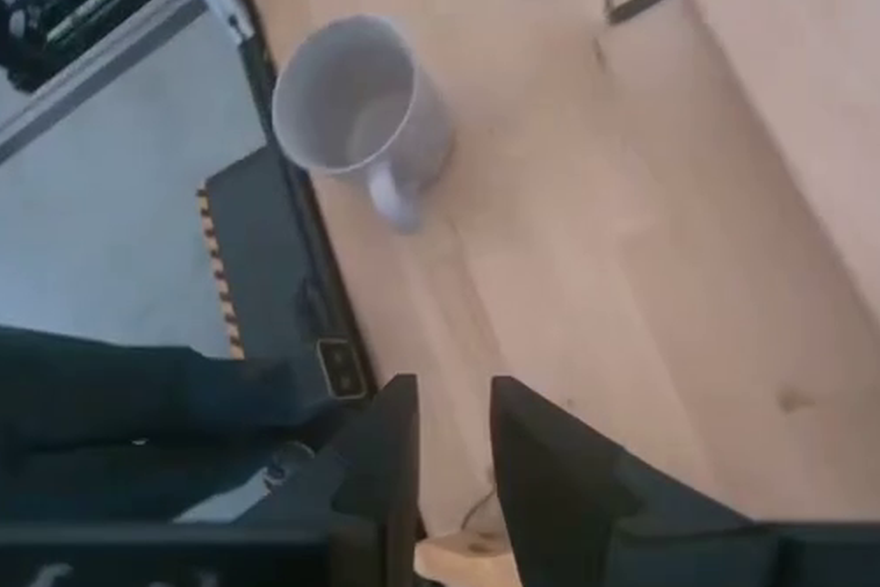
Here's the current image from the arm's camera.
Query: If a banner gradually covered the image from the top down, which of the white cup at (360, 113) or the handle at (399, 208) would be hidden first?
Result: The white cup.
Query: Does a band rising from the image's bottom edge touch the white cup at (360, 113) before it touches the handle at (399, 208)?
Result: No.
